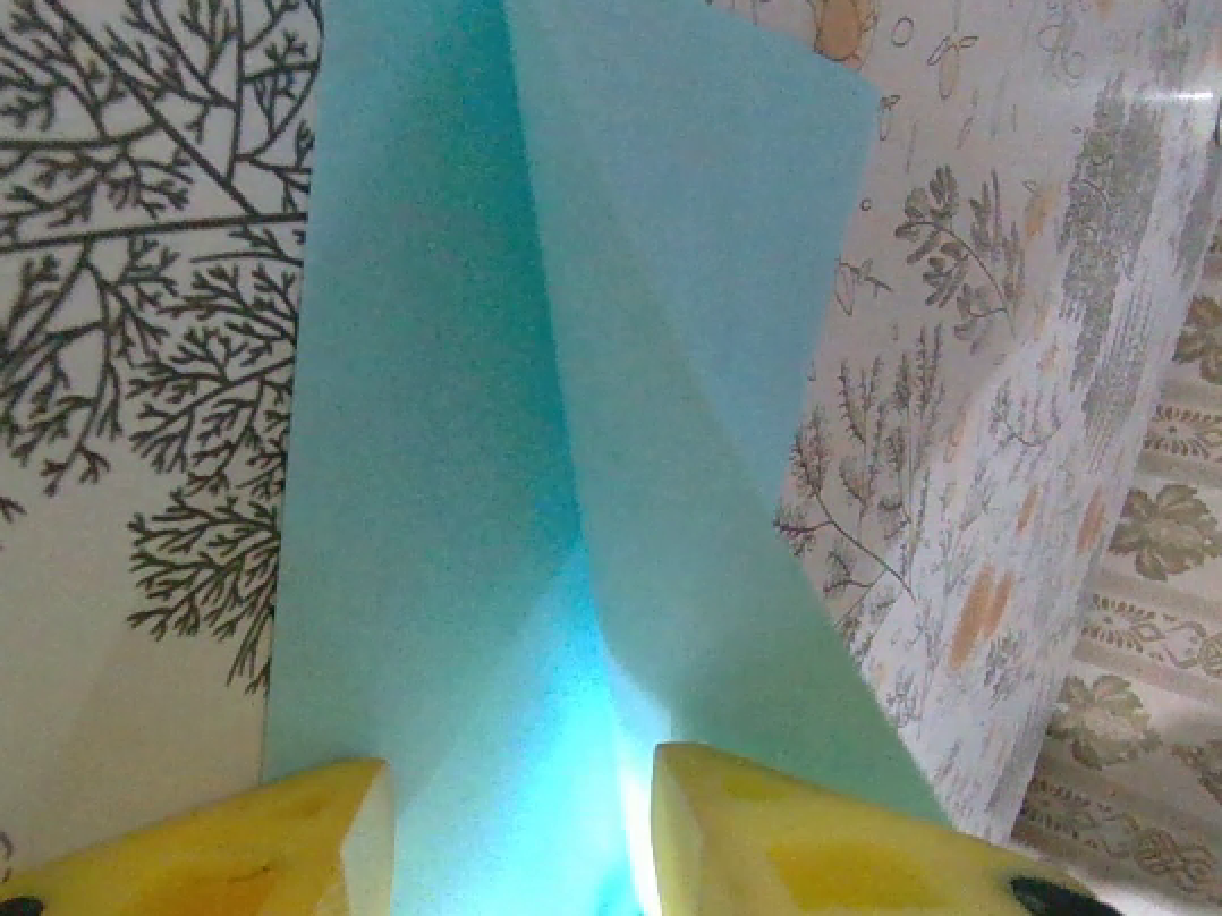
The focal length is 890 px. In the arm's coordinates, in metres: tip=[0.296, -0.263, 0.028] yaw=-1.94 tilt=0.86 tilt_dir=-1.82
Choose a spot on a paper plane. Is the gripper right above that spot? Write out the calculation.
Paper plane: at (522, 377)
Spot straight below the gripper: (439, 743)
Gap right in the image ≈ 0.013 m
Gap up in the image ≈ 0.041 m
Image right, in the arm's axes = (cos(yaw), sin(yaw)) = (cos(-1.94), sin(-1.94)) = (-0.361, -0.933)
Image up, in the arm's axes = (-sin(yaw), cos(yaw)) = (0.933, -0.361)
Move = gap right × image right + gap up × image up = 0.013 × (-0.361, -0.933) + 0.041 × (0.933, -0.361) = (0.034, -0.027) m
New position = tip + move = (0.296, -0.263) + (0.034, -0.027) = (0.330, -0.290) m
Length of the move = √(0.034² + (-0.027)²) = 0.043 m
Lined up (within 0.02 m)? 0.043 ≥ 0.02, so no
